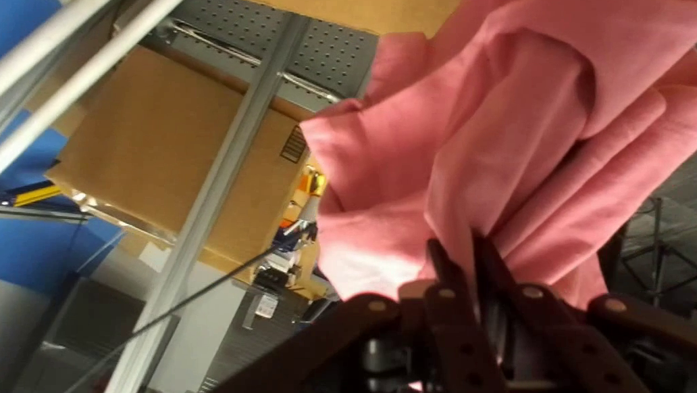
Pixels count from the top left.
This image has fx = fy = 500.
what is distance of the spot at pixel (539, 55) to the camera
Roughly is fine. Tell me briefly.
Depth: 15 cm.
what is distance of the spot at pixel (564, 323) to the camera
Roughly is fine. Tell me briefly.
Depth: 11 cm.
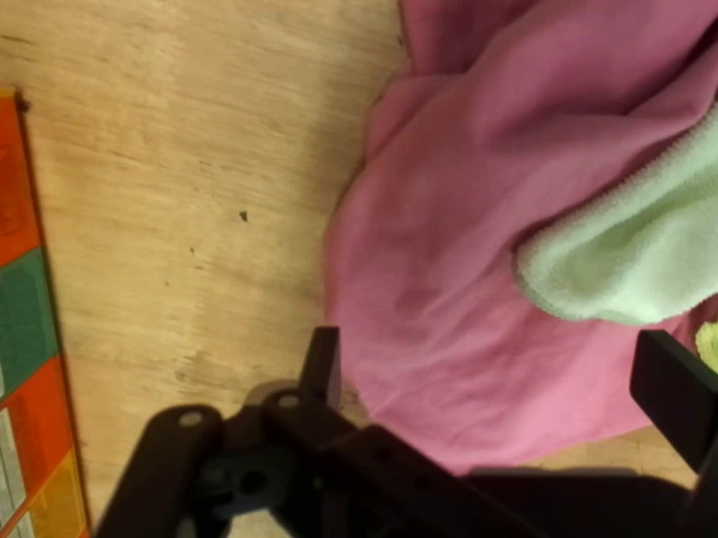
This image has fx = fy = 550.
what is distance of the spot at pixel (157, 112) to the camera
Roughly is fine. Tell me briefly.
Depth: 22 cm.
what is distance of the spot at pixel (295, 397) to the camera
Roughly is fine. Tell me briefly.
Depth: 12 cm.
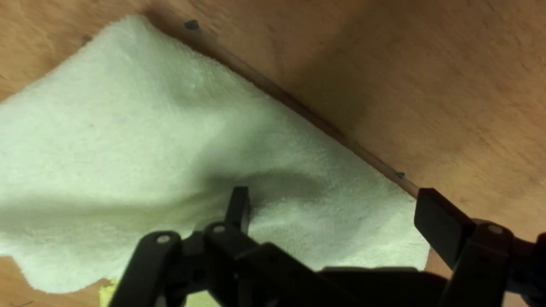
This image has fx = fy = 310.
what is distance of the spot at pixel (295, 101) to the camera
Roughly is fine. Tell me briefly.
Depth: 17 cm.
what is distance of the spot at pixel (82, 292) to the camera
Roughly is fine. Tell me briefly.
Depth: 21 cm.
